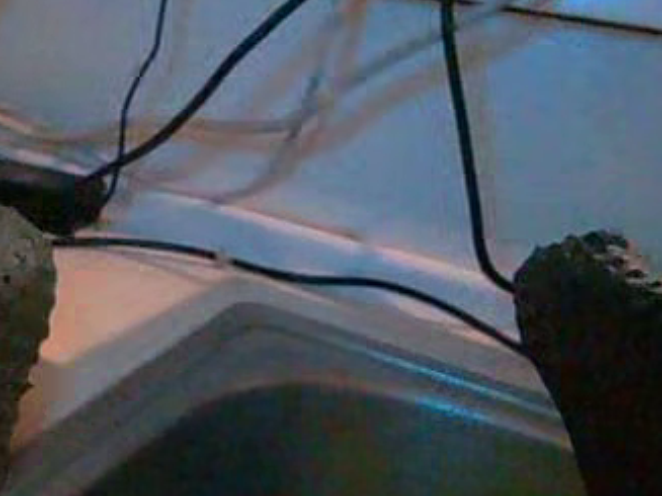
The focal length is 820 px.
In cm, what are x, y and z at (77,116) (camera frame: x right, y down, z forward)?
(-18.6, -9.7, 57.1)

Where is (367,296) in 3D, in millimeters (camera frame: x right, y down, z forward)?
(22, 30, 531)

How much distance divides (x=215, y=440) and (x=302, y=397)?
0.06m

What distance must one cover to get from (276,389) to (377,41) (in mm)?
214

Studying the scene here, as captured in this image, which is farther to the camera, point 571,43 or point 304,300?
point 304,300

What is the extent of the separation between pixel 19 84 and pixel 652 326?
0.58 metres

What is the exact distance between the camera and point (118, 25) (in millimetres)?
542

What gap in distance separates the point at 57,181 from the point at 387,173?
9.27 inches

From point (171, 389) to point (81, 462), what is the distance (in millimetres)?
77

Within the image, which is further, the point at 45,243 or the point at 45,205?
the point at 45,205

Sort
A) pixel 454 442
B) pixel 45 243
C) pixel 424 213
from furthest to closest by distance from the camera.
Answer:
pixel 424 213 → pixel 454 442 → pixel 45 243

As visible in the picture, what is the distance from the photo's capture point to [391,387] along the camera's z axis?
44.6 centimetres

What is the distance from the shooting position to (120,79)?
21.71 inches

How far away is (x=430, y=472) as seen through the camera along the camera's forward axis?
0.45 m

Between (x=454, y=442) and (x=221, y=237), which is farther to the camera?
(x=221, y=237)

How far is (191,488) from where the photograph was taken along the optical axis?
1.271 ft

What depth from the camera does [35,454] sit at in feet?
1.06

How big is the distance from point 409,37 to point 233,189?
162 millimetres

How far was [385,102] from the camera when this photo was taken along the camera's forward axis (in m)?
0.49

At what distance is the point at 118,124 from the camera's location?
0.56 metres

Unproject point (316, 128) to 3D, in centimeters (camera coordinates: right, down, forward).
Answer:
(-1.0, -7.7, 51.5)

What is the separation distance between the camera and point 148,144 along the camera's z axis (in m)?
0.49

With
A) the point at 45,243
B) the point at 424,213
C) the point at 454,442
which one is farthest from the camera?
the point at 424,213
